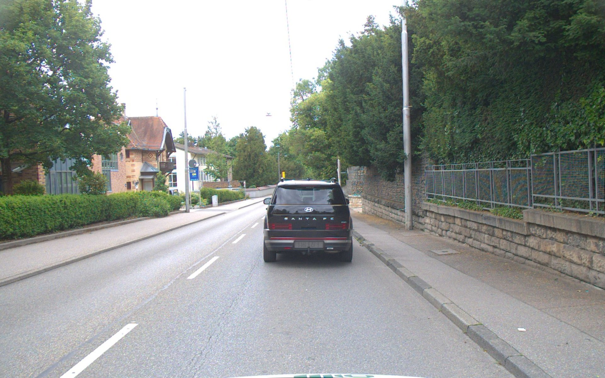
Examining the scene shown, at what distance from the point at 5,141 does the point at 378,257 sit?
16.1 m

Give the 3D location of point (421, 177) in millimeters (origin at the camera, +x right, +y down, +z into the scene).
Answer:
(3758, -259, 16825)

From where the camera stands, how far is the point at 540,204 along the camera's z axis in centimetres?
841

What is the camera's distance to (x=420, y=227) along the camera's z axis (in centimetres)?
1631

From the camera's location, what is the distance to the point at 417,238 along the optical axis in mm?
14049

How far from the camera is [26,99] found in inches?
754

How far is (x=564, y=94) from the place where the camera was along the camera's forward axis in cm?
740

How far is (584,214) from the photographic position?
23.2 feet

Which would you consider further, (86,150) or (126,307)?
(86,150)

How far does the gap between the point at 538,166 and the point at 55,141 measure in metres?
18.6

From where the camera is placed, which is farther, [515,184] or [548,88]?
[515,184]

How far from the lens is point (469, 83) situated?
33.2ft

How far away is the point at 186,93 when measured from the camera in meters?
38.5

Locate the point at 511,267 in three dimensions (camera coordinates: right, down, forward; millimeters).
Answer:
(3469, 1323, 8647)

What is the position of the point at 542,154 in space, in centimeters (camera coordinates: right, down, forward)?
(377, -48, 818)

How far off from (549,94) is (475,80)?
8.05ft

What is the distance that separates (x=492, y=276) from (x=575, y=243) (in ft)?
4.39

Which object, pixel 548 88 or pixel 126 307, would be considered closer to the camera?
pixel 126 307

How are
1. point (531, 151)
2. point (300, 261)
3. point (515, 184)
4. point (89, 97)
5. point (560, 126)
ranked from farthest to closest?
point (89, 97)
point (300, 261)
point (515, 184)
point (531, 151)
point (560, 126)

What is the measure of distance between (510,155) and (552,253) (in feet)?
8.79

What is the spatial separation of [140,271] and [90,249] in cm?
538

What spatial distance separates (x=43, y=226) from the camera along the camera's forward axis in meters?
17.6

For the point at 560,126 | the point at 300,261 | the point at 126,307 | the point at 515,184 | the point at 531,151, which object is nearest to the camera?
the point at 126,307
